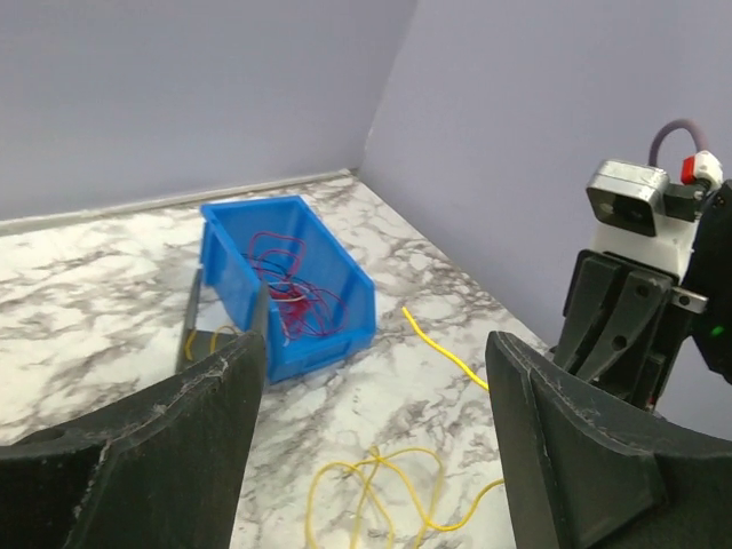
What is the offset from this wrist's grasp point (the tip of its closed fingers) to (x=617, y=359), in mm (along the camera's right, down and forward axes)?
(143, 29, 129)

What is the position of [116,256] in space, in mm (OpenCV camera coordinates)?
(-342, -24, 706)

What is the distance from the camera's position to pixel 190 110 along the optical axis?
77.1 cm

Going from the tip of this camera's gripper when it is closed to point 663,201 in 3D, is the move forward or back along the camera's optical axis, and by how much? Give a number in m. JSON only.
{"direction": "forward", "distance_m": 0.125}

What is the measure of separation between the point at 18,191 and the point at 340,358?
18.92 inches

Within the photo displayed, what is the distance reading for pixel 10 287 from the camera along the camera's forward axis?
2.032ft

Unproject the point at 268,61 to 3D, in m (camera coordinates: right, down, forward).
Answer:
(-0.153, -0.339, 0.800)

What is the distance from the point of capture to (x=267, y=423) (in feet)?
1.910

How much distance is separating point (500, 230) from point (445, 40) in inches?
14.17

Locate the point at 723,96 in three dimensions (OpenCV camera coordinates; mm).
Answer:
(472, -235, 617)

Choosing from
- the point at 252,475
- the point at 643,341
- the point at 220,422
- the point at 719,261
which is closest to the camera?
the point at 220,422

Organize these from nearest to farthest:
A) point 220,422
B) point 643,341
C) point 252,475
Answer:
point 220,422, point 643,341, point 252,475

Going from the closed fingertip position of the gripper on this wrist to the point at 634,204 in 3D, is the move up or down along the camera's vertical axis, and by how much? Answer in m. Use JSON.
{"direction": "up", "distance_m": 0.062}

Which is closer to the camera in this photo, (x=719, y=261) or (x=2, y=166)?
(x=719, y=261)

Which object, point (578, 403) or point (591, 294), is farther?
point (591, 294)

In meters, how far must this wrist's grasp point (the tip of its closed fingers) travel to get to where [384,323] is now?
0.623

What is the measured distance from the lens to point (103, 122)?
0.699m

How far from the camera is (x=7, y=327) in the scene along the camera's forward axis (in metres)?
0.580

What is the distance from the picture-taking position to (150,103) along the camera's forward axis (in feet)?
2.374

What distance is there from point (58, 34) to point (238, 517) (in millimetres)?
575

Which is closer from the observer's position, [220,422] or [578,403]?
[578,403]

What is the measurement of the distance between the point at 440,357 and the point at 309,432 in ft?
0.820

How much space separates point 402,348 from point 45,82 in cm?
56.8

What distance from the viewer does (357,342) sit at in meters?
0.659

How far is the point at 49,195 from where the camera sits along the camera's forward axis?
0.718 m

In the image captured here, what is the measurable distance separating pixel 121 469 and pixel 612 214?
0.986 feet

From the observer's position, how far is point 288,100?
0.879 metres
